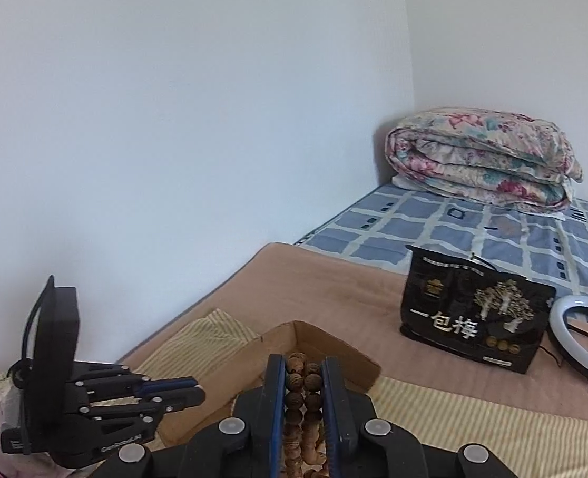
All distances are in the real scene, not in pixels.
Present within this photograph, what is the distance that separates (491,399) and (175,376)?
1.588ft

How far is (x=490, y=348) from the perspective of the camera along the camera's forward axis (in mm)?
397

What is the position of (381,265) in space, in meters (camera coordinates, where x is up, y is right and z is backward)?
(-0.058, 0.198, -0.712)

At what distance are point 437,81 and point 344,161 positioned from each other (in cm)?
81.7

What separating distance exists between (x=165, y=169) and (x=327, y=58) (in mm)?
607

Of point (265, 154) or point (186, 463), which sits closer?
point (186, 463)

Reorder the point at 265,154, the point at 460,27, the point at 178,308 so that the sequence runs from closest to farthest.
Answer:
the point at 178,308 → the point at 265,154 → the point at 460,27

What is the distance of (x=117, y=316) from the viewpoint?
0.51 m

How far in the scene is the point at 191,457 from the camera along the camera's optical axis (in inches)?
2.31

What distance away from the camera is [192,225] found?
61.6cm

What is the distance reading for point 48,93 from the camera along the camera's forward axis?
336mm

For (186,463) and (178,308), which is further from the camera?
(178,308)

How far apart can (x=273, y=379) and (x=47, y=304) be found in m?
0.16

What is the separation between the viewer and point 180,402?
23.6 centimetres

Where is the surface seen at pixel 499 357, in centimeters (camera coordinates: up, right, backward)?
(-16.8, 31.0, -39.2)

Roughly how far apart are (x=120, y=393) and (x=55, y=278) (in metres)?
0.29

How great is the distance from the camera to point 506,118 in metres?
0.91

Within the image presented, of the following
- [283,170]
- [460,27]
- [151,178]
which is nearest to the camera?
[151,178]

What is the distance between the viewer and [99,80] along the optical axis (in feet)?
1.31

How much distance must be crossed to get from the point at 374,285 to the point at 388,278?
0.04m

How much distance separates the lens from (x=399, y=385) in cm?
40.6

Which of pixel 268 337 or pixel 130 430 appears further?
pixel 268 337

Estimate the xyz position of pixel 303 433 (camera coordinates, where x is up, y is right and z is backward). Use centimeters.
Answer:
(-7.0, 0.3, -10.3)
